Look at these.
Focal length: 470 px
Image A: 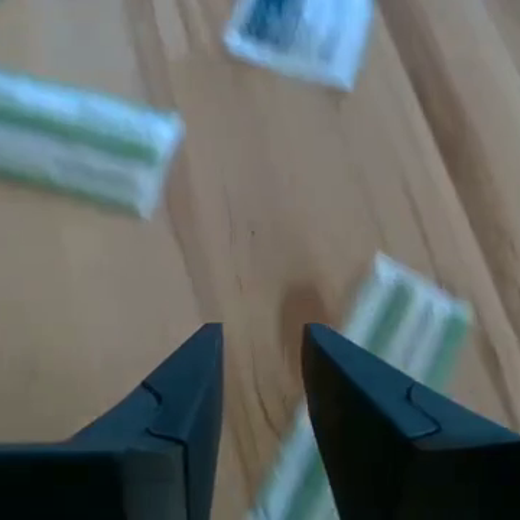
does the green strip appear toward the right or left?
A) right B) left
B
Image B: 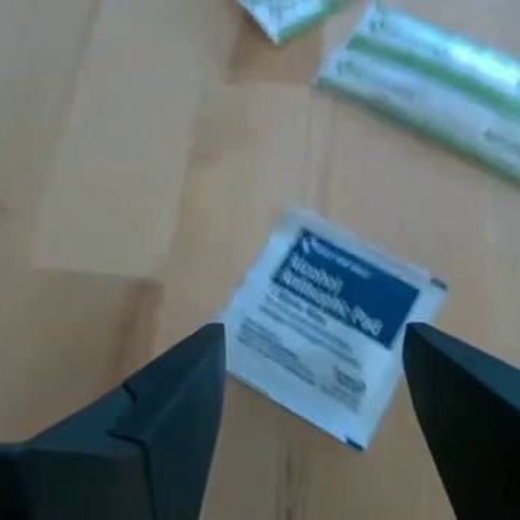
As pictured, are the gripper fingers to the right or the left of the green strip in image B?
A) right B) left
B
